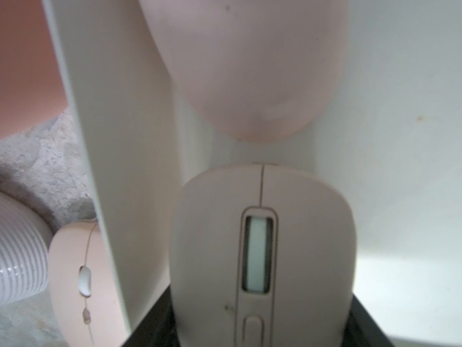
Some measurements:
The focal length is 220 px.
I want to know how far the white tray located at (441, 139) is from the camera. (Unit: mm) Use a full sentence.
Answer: The white tray is at a depth of 81 mm.
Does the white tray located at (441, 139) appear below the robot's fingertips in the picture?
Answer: No.
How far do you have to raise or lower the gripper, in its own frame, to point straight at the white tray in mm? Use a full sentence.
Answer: In the wrist view, the vertical jog that puts the tool tip in line with the white tray is 56 mm up.
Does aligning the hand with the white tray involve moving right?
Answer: Yes
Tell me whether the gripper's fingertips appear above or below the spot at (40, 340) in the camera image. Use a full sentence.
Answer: The gripper's fingertips appear above the spot at (40, 340) in the camera image.
